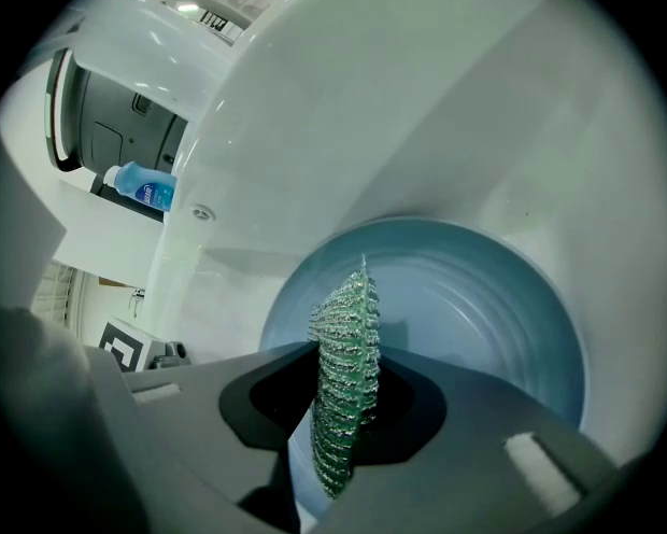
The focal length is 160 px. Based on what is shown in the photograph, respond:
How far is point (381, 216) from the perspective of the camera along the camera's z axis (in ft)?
0.360

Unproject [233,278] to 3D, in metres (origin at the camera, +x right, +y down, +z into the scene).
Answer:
(-0.151, 0.018, 0.225)

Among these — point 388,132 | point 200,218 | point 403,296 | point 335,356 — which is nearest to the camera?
point 388,132

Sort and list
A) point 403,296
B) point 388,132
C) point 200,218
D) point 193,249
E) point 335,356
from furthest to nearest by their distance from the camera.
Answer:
point 193,249, point 200,218, point 403,296, point 335,356, point 388,132

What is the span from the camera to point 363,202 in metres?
0.101

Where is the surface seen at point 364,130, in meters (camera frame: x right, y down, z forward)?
(0.014, -0.061, 0.059)

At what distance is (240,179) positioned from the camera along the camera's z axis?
0.304 ft

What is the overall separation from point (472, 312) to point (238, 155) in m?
0.170

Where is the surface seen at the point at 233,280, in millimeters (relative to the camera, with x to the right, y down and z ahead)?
(-151, 21, 225)

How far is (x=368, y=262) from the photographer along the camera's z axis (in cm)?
13.3

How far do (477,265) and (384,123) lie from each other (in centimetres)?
8.9

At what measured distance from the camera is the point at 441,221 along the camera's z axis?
81 millimetres

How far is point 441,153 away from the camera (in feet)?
0.195

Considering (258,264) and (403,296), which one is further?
(258,264)

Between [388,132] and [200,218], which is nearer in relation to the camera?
[388,132]

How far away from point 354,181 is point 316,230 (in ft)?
0.197

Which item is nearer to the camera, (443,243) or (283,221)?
(443,243)

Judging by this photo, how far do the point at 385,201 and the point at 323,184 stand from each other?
41mm

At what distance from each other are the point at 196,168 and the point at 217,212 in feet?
0.162

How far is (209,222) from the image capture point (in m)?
0.140

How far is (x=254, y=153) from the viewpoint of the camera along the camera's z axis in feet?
0.246

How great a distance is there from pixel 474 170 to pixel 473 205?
2.5 centimetres

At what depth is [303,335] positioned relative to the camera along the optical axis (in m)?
0.160
